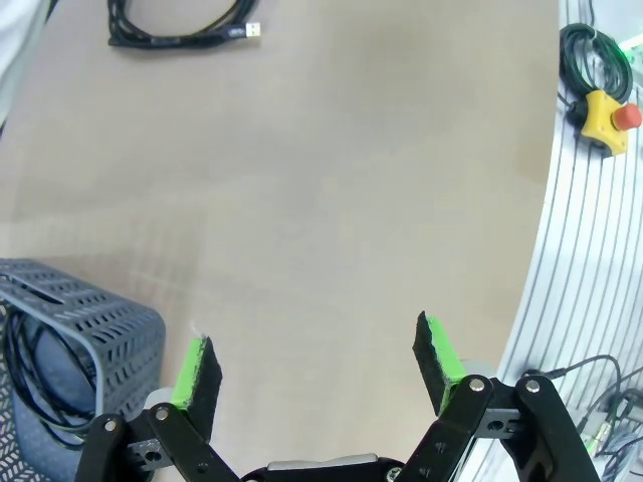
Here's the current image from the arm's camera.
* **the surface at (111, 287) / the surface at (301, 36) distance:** 295 mm
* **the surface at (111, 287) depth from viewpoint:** 304 mm
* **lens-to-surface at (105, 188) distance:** 301 mm
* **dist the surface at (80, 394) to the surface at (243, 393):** 185 mm
